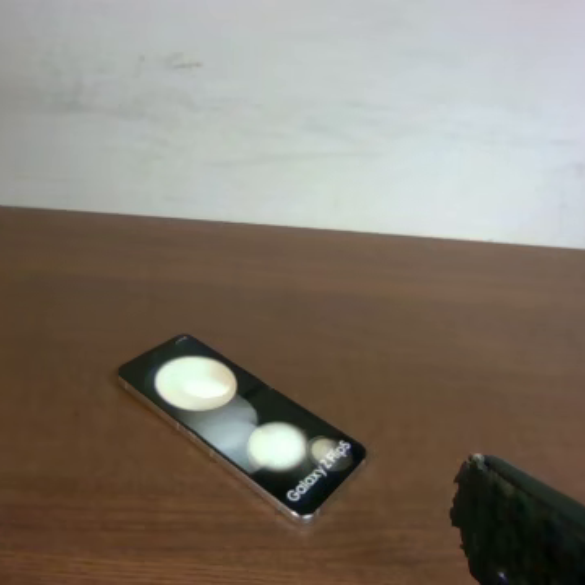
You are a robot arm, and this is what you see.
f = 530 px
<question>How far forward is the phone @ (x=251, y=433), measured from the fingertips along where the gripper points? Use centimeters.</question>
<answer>18.6 cm</answer>
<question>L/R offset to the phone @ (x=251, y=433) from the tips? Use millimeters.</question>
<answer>17 mm right</answer>
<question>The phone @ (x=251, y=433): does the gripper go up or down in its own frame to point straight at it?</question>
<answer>down</answer>
